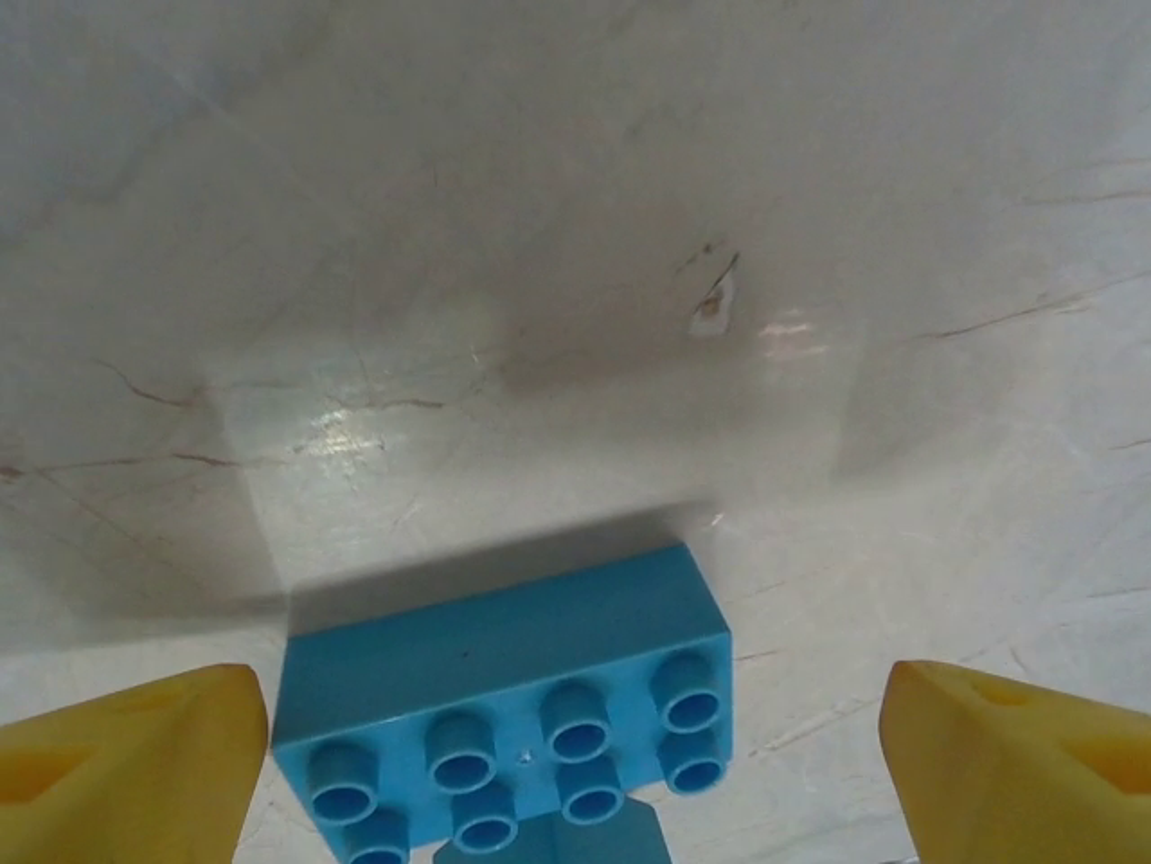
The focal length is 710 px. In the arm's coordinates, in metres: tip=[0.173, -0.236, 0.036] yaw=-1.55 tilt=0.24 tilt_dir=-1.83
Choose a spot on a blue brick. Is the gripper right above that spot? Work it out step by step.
Blue brick: at (504, 693)
Where the gripper would land: (565, 682)
Offset right in the image ≈ -0.008 m
Offset up in the image ≈ -0.001 m
Image right, in the arm's axes = (cos(yaw), sin(yaw)) = (cos(-1.55), sin(-1.55)) = (0.021, -1.000)
Image up, in the arm's axes = (-sin(yaw), cos(yaw)) = (1.000, 0.021)
Move = offset right * image right + offset up * image up = -0.008 * (0.021, -1.000) + (-0.001) * (1.000, 0.021) = (-0.001, 0.008) m
Target = tip + move = (0.173, -0.236) + (-0.001, 0.008) = (0.172, -0.228) m
Distance to move = sqrt((-0.001)^2 + 0.008^2) = 0.008 m
Lined up (within 0.02 m)? 0.008 < 0.02, so yes
